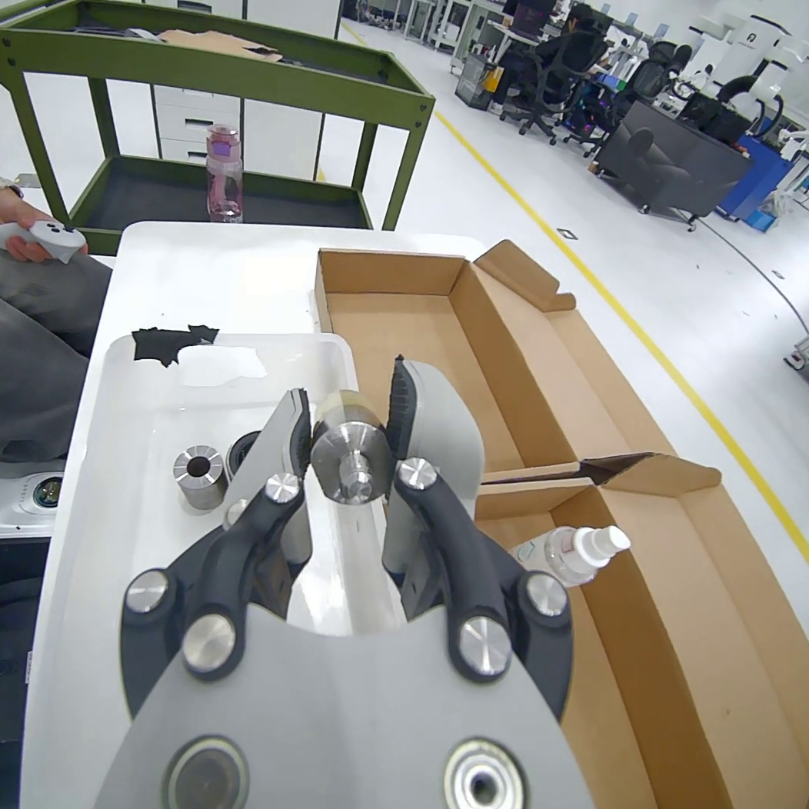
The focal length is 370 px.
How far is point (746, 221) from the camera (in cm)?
380.3
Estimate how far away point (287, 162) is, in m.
1.868
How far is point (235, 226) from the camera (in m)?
0.577
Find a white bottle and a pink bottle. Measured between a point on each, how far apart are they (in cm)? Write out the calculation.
White bottle: pixel (569, 554), depth ≈ 24.7 cm
Pink bottle: pixel (224, 161), depth ≈ 75.4 cm
Offset across the image ≈ 73.6 cm
Depth offset = 75.4 - 24.7 = 50.7 cm
Distance = √(offset across the image² + depth offset²) = √(73.6² + 50.7²) = 89.4 cm
